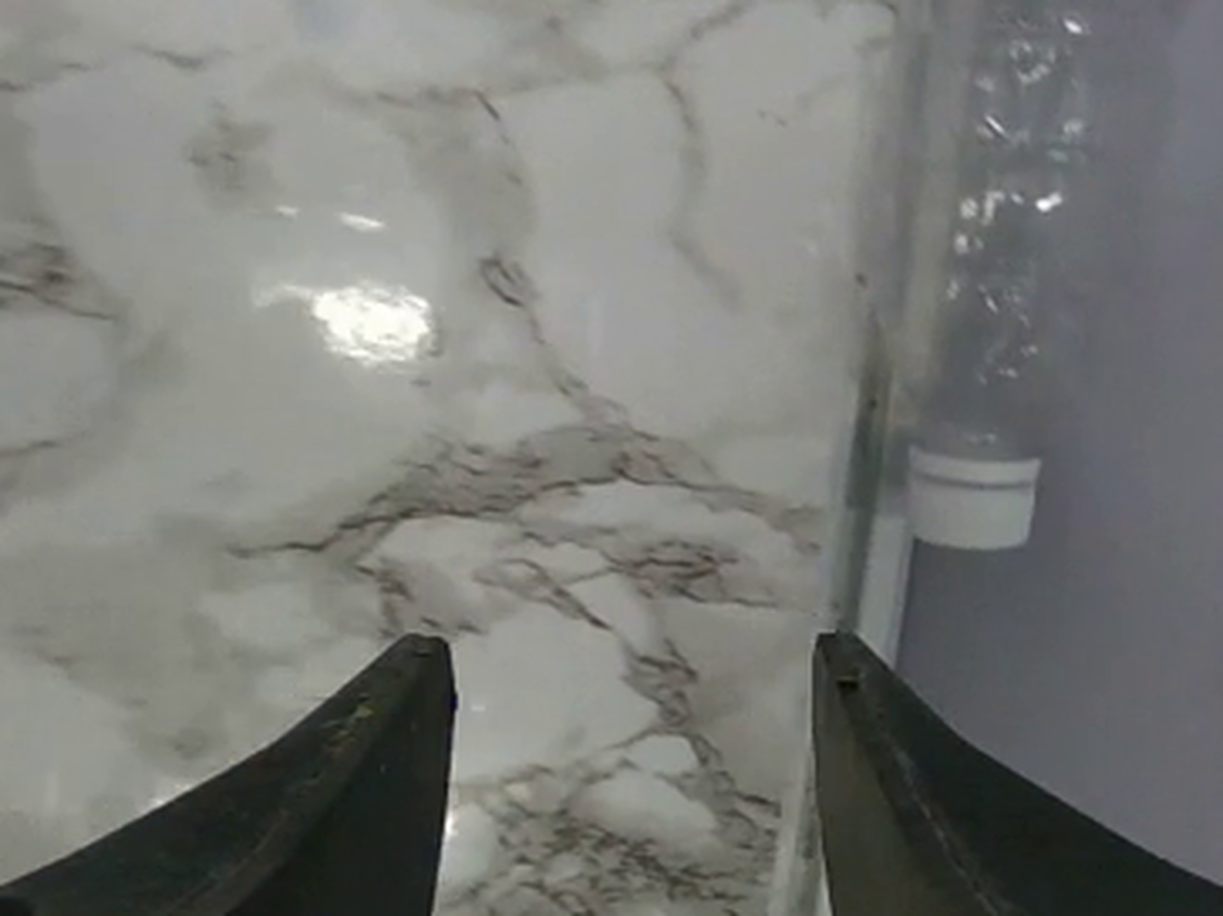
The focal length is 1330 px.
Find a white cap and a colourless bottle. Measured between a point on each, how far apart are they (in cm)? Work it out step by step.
White cap: pixel (978, 493), depth ≈ 31.1 cm
Colourless bottle: pixel (1032, 112), depth ≈ 31.2 cm
Difference in the image plane ≈ 9.1 cm
Depth difference = 31.2 − 31.1 = 0.1 cm
Straight-line distance = √(difference in the image plane² + depth difference²) = √(9.1² + 0.1²) = 9.1 cm
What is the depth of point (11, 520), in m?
0.258
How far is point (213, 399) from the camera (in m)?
0.268
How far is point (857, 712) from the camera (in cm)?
11.5
